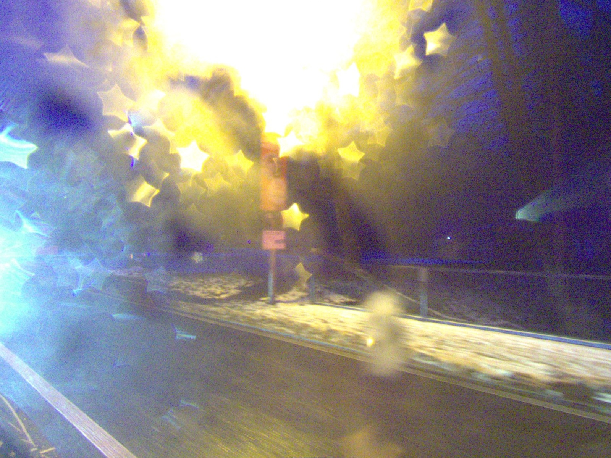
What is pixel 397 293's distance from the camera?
10.0 metres

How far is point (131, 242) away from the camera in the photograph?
5257cm

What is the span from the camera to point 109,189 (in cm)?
6702

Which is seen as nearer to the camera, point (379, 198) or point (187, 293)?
point (187, 293)

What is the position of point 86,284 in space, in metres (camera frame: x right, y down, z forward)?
(-7.49, 1.84, 13.34)

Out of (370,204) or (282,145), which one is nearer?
(282,145)

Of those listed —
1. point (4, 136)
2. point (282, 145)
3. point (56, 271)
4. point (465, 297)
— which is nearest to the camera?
point (282, 145)

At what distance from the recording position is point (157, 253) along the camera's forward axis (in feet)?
151

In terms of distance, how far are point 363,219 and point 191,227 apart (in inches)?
1541

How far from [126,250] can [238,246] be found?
2673 cm

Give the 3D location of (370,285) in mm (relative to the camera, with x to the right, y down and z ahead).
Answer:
(2027, 1692, 11692)

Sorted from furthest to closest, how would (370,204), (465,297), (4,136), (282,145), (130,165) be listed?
(130,165) > (370,204) > (4,136) > (465,297) > (282,145)

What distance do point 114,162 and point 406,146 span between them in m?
68.2

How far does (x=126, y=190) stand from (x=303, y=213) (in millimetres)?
63356

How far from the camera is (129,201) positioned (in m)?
67.8

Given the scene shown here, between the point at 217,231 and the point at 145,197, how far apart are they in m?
32.5

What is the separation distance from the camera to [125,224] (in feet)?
179

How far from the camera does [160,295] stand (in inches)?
422

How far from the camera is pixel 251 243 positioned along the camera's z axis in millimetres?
74875

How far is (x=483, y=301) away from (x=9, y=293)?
14.4 metres

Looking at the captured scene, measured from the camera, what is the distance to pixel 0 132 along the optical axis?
34.8 meters

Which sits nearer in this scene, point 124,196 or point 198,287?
point 198,287

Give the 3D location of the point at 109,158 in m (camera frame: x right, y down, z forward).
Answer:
(-37.04, -13.05, 73.64)
